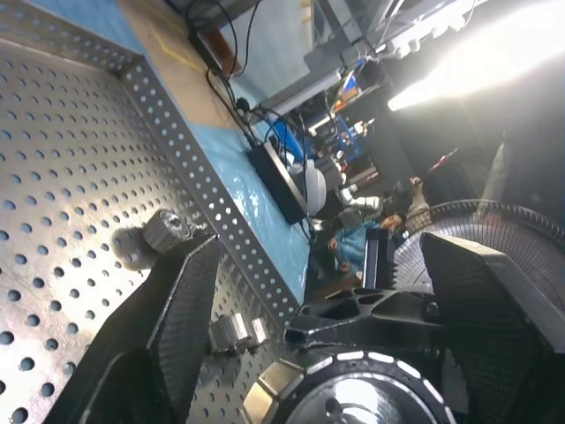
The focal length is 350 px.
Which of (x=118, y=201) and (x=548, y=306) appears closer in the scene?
(x=548, y=306)

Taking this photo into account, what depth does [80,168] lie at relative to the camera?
25.3 centimetres

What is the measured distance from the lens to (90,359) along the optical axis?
0.196 feet

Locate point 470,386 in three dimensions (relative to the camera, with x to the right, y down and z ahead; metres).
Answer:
(0.041, 0.038, 0.075)

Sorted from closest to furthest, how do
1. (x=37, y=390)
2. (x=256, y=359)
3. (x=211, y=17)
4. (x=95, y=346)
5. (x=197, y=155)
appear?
1. (x=95, y=346)
2. (x=37, y=390)
3. (x=256, y=359)
4. (x=197, y=155)
5. (x=211, y=17)

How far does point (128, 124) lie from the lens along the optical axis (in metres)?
0.353

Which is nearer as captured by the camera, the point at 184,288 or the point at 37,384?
the point at 184,288

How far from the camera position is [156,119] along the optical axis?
40.5cm

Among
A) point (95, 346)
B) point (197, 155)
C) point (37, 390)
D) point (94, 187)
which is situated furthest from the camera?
point (197, 155)

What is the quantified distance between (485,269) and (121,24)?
22.51 inches

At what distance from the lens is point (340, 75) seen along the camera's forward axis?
0.931 meters

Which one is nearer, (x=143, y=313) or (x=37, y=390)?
(x=143, y=313)

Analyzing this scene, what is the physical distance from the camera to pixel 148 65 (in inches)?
15.46

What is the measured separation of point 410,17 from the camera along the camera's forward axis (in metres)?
0.906

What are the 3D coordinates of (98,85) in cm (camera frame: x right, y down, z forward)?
(-18.2, -12.7, 34.1)

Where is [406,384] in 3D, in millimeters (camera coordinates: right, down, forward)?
(29, 39, 79)

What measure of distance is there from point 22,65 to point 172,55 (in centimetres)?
45.0

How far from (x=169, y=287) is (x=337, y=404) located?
41mm

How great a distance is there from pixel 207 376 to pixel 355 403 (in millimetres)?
216

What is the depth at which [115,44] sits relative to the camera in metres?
0.348

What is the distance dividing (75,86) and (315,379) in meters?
0.331

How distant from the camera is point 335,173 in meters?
1.165

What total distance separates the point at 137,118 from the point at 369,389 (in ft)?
1.257
